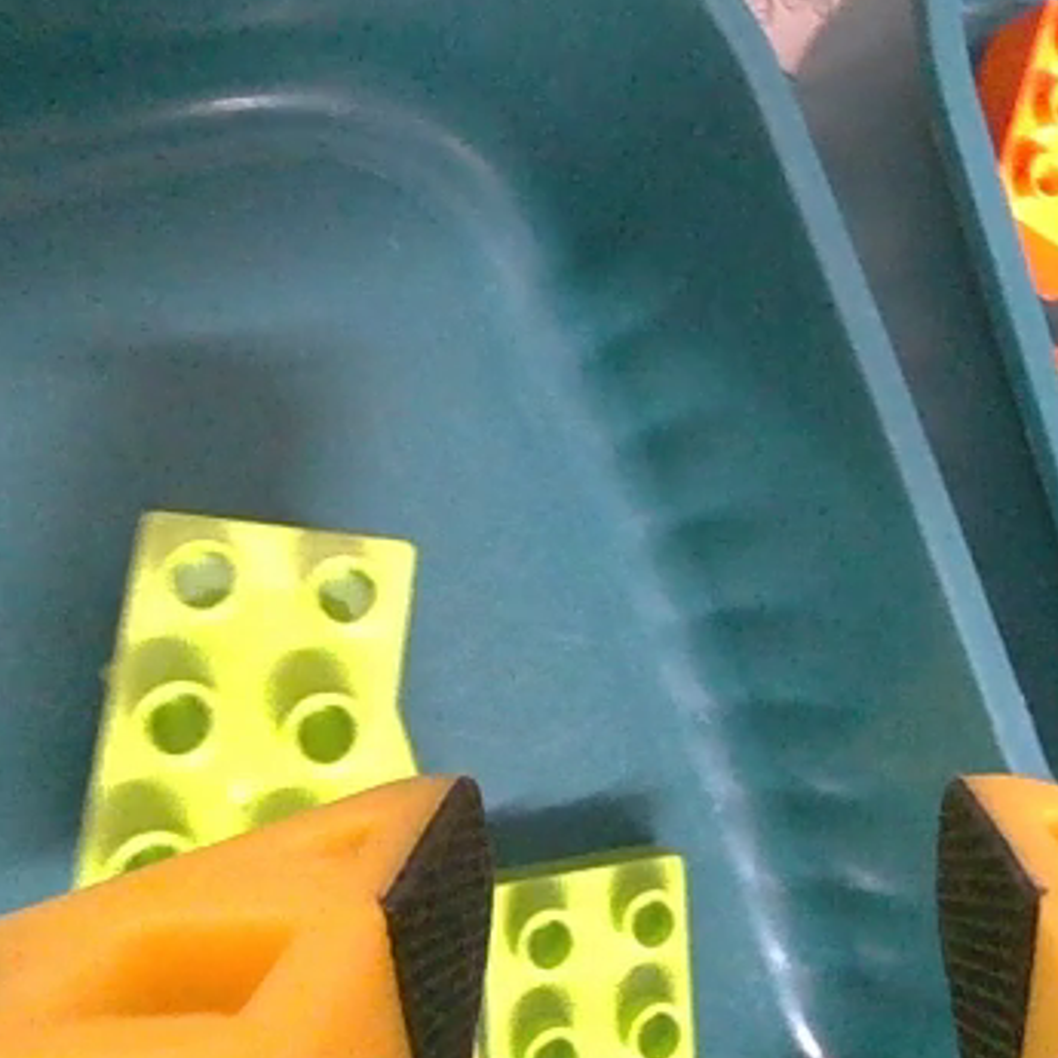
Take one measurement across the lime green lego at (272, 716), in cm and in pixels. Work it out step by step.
Physical size ≈ 3.4 cm
Opposite edges: (107, 696), (405, 733)
Size in pixels = √((405 - 107)² + (733 - 696)²) = 300 px
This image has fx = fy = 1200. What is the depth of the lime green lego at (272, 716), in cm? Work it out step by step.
Distance = focal length · physical size / size in pixels = 1200 · 3.4 / 300 = 13.6 cm
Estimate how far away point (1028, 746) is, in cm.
14.8
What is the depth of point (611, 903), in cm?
17.7
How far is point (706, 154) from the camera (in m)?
0.16
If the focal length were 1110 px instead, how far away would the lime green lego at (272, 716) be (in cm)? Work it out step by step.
Distance = focal length · physical size / size in pixels = 1110 · 3.4 / 300 = 12.6 cm
